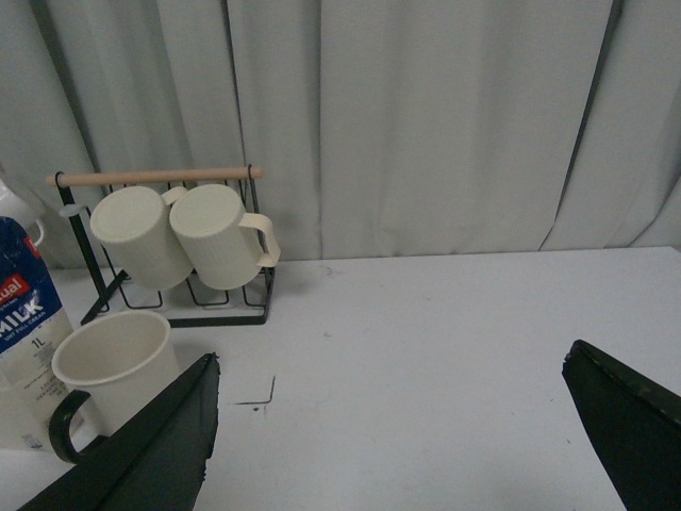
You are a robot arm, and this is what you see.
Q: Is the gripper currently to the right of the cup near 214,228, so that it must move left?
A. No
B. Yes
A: B
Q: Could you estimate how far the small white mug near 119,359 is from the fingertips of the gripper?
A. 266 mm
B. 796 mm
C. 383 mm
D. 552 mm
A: C
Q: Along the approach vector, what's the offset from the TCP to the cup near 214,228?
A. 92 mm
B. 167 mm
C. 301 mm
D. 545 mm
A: C
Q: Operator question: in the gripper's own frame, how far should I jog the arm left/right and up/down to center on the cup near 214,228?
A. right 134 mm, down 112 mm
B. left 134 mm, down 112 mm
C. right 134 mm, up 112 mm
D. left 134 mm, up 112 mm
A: B
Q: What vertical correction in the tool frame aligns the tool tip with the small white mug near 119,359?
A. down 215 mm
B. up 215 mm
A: A
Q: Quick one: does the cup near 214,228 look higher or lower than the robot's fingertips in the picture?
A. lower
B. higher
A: B
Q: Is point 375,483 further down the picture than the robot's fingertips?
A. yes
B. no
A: A
